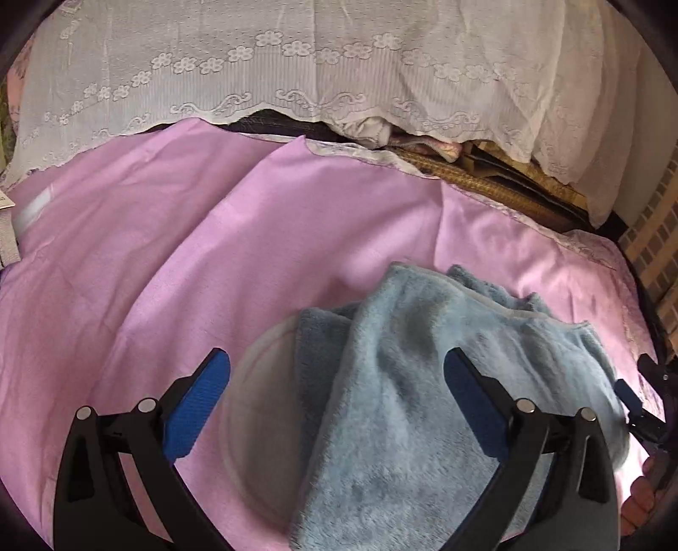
<question>Quick one: pixel <491, 318> nearer the lens than pixel <362, 389>? Return a boolean.</question>
<answer>False</answer>
<question>which one is more distant pixel <348, 253> or pixel <230, 100></question>
<answer>pixel <230, 100></answer>
<question>I'd like to know the distance between pixel <440, 120> and pixel <348, 253>. (in millimetres)</question>
<answer>363</answer>
<question>how far between pixel <230, 100> and pixel <491, 318>
(in millimetres)</question>
<answer>556</answer>
<question>Relative to the camera, is pixel <116, 328> farther off than pixel <503, 131>? Return a boolean.</question>
<answer>False</answer>
<question>what depth is pixel <440, 120> at
(in millimetres)</question>
<answer>399</answer>
<question>Distance from pixel <503, 131> to pixel <116, 328> (millimetres)?</question>
<answer>637</answer>
